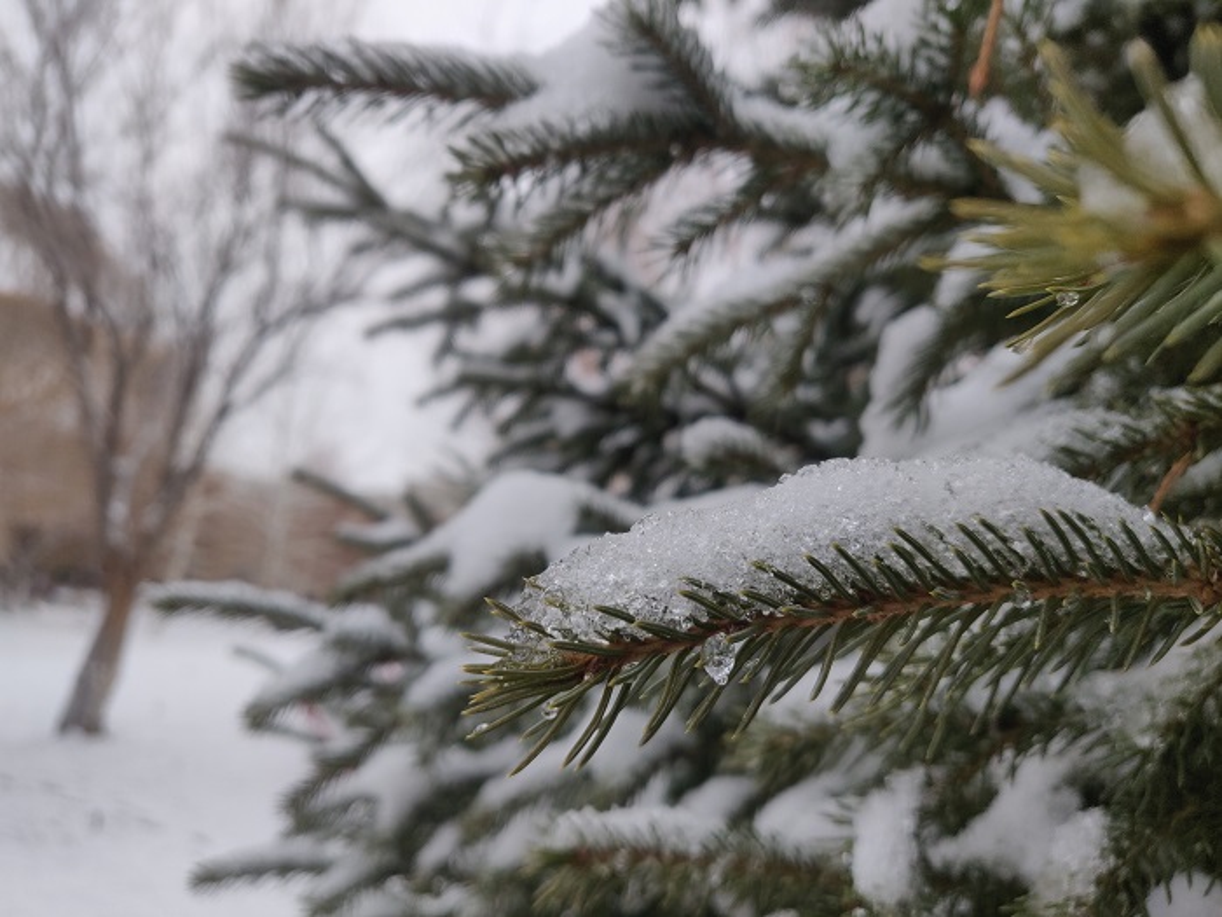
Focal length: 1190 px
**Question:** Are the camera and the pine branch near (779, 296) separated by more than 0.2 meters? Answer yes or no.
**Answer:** Yes.

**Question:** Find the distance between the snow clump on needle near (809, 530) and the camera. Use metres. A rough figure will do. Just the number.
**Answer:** 0.22

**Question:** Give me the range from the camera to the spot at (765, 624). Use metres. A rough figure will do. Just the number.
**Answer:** 0.22

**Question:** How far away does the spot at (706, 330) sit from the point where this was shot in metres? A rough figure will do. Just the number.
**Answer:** 0.41

